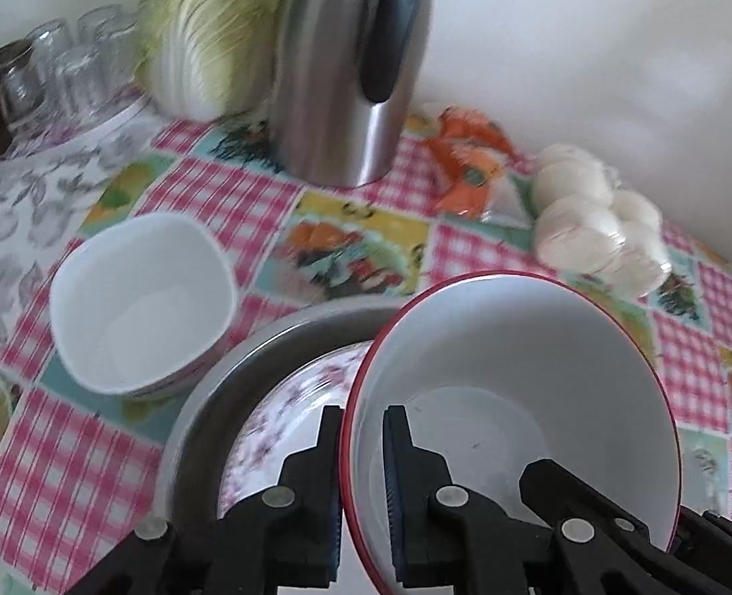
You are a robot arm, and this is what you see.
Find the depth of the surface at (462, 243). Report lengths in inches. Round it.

The depth is 13 in.

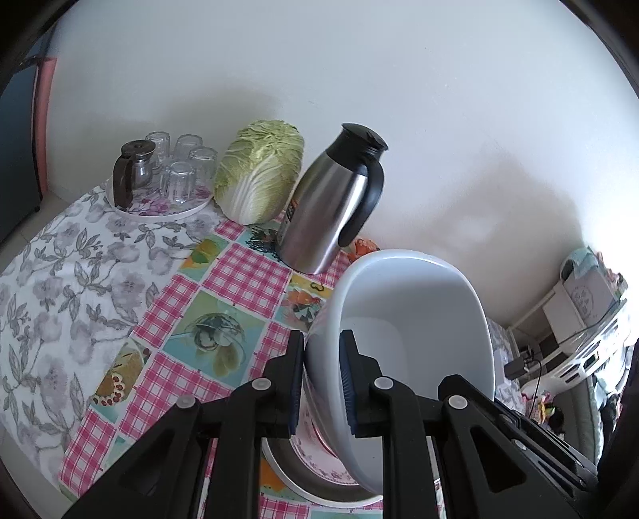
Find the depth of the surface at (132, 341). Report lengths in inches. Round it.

The depth is 10 in.

